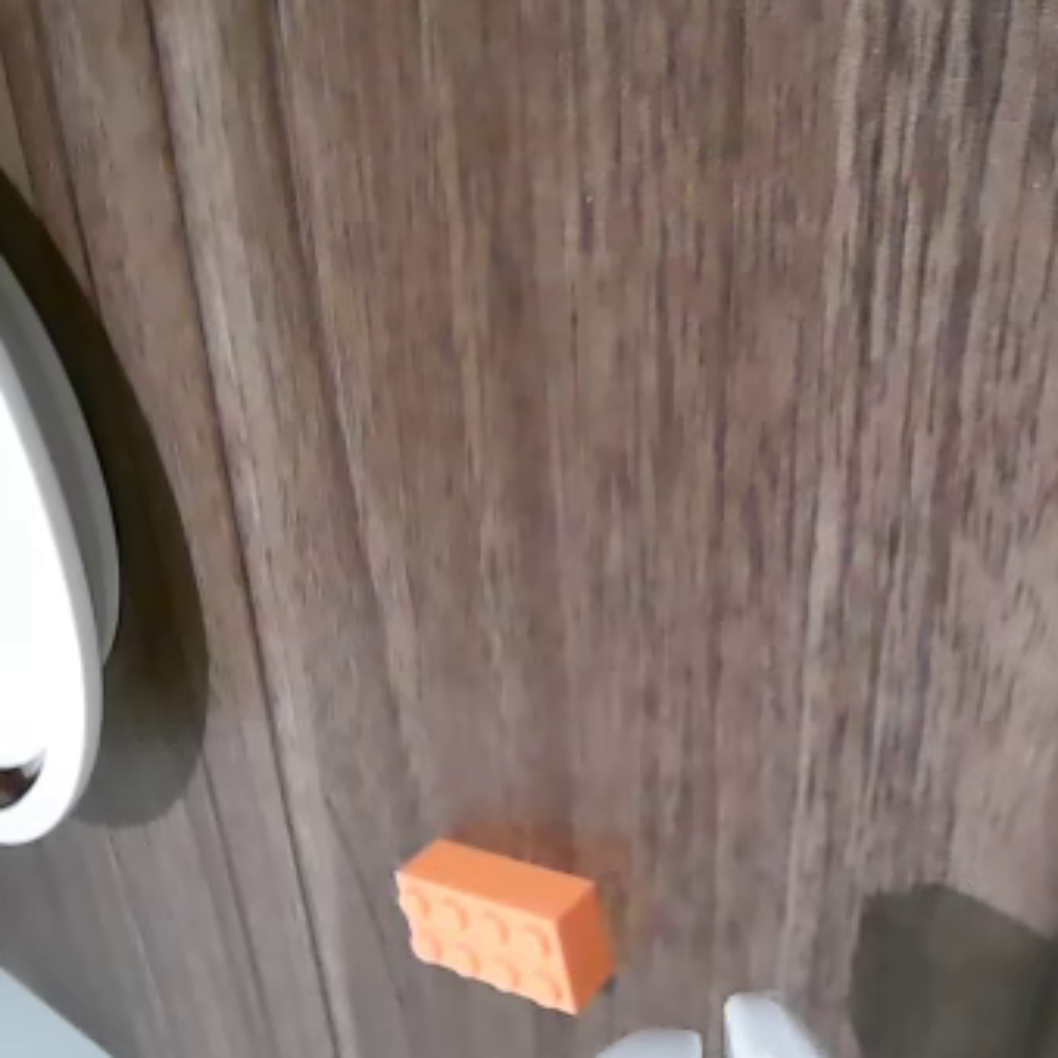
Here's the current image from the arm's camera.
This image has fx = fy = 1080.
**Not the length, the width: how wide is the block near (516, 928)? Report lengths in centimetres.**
2.0 centimetres

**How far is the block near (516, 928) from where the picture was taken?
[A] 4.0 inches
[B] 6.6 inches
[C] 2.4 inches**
[B]

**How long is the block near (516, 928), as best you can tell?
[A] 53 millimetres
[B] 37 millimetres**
[B]

